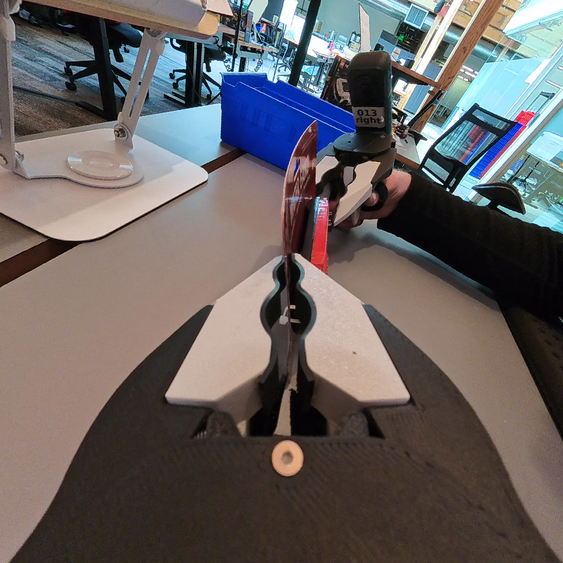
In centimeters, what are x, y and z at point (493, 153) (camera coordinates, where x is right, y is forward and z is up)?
(397.5, 461.6, 239.8)

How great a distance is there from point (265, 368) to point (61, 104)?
287.8 cm

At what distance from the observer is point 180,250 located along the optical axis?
26.4 cm

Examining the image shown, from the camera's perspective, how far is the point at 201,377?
0.069 m

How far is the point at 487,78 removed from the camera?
15.867 feet

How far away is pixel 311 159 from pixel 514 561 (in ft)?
0.691

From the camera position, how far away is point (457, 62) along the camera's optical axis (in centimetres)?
291.2

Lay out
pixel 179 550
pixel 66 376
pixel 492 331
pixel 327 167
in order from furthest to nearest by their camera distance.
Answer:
1. pixel 492 331
2. pixel 327 167
3. pixel 66 376
4. pixel 179 550

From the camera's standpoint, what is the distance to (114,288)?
21.2 cm

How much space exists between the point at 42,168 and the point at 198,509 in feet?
1.194

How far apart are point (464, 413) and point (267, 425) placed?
5.72 inches

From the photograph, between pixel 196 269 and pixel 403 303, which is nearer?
pixel 196 269

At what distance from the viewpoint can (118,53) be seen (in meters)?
2.234

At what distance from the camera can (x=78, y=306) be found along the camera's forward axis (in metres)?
0.193

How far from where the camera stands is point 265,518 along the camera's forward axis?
4.2cm

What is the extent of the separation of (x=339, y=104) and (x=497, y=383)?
6.120 ft

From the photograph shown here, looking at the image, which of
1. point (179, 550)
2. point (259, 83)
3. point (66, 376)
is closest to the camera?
point (179, 550)

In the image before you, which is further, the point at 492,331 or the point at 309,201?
the point at 492,331

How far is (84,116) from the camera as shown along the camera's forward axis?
77.35 inches

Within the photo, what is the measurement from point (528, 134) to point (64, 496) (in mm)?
4766

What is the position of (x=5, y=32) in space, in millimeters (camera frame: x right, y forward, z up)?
(-180, 172, 162)

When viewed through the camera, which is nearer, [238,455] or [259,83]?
[238,455]

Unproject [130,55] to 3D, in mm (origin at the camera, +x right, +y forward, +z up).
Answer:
(-1962, 3387, 2957)
